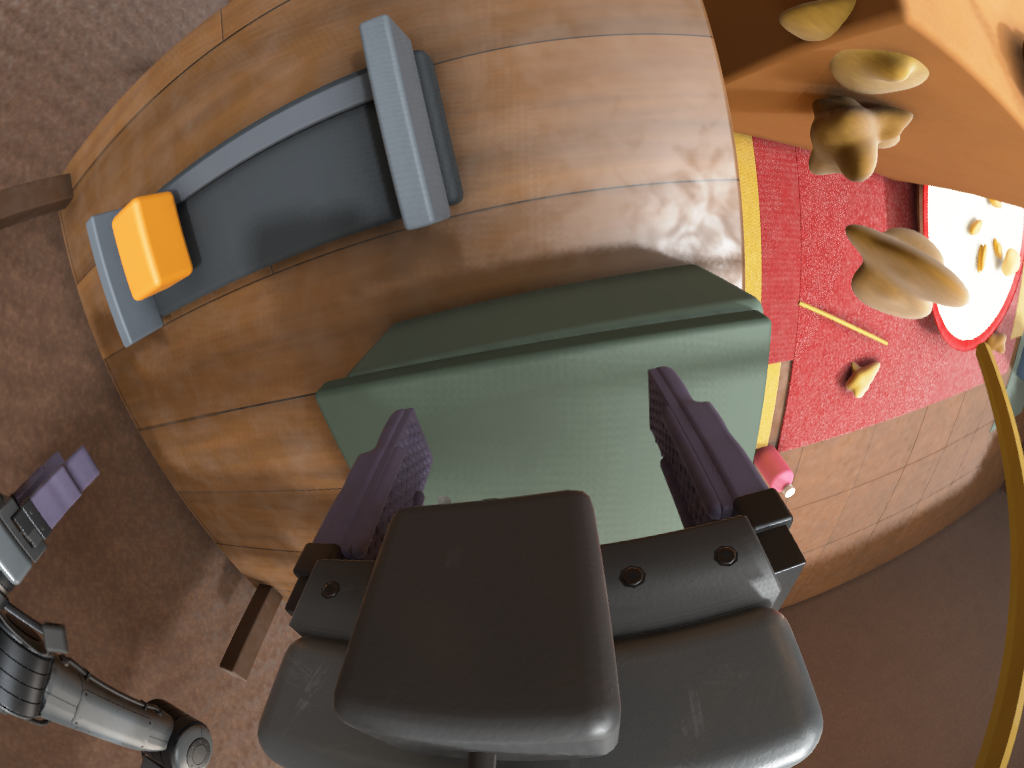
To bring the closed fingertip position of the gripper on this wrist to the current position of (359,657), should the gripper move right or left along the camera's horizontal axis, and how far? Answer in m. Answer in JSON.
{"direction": "left", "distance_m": 0.026}

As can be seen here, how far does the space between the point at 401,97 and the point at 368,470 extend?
0.729 ft

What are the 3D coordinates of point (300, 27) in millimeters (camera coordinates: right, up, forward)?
(-197, 332, 213)

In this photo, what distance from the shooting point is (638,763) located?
0.031m

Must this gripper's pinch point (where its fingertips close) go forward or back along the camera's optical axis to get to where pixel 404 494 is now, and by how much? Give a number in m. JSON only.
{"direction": "back", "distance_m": 0.024}

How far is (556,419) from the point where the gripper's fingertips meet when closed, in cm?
8.0

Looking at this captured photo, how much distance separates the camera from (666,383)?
13.1cm

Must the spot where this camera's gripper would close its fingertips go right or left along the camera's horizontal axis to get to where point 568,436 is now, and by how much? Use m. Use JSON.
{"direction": "right", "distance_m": 0.027}

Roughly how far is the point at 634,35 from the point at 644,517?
398 millimetres

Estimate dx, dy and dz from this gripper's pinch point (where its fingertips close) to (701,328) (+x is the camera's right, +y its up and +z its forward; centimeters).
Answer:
(10.1, 4.6, 4.8)

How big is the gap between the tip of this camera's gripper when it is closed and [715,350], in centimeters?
12.8

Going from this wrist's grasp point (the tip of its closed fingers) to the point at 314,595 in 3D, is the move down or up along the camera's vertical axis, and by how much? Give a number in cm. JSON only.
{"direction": "down", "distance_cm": 3.1}

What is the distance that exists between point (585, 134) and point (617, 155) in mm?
32

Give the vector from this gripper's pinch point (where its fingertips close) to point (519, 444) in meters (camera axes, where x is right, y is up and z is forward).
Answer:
(-0.004, -0.025, 0.088)

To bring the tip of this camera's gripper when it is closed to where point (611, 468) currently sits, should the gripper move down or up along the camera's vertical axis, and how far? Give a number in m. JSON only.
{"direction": "down", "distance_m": 0.043}

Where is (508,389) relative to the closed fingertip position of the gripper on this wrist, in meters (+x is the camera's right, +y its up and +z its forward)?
(-0.011, 0.011, 0.069)

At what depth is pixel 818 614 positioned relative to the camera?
1.715m

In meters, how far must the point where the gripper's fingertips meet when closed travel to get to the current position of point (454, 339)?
0.128

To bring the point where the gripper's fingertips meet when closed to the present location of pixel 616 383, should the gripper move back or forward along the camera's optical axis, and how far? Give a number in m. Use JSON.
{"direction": "forward", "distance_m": 0.064}

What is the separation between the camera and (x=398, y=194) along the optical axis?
0.223 meters
